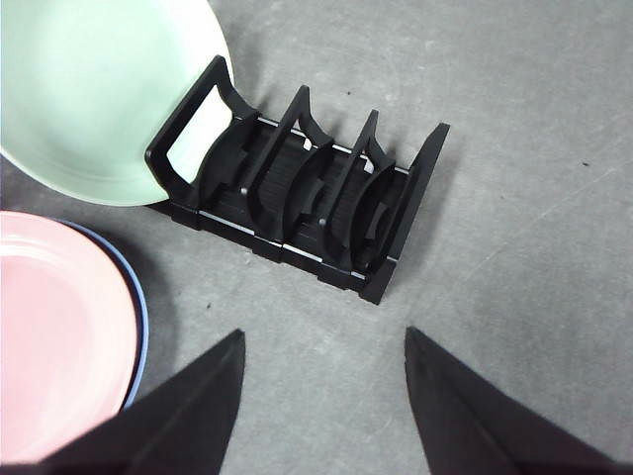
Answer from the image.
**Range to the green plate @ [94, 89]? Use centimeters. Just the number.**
32.1

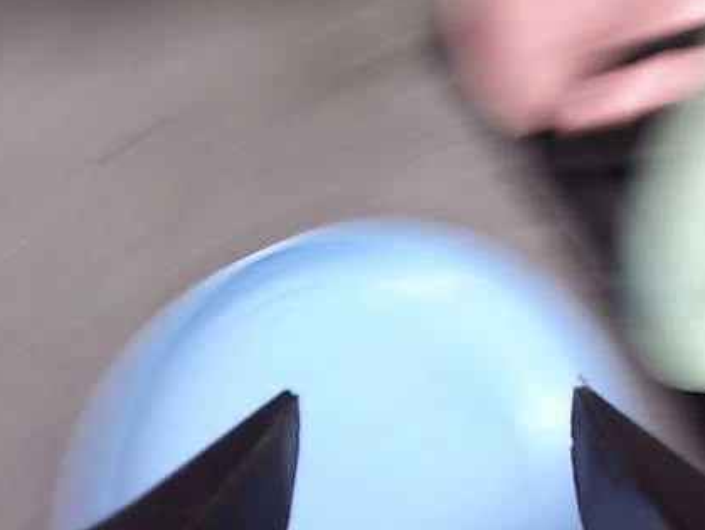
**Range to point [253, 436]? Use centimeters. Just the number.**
10.6

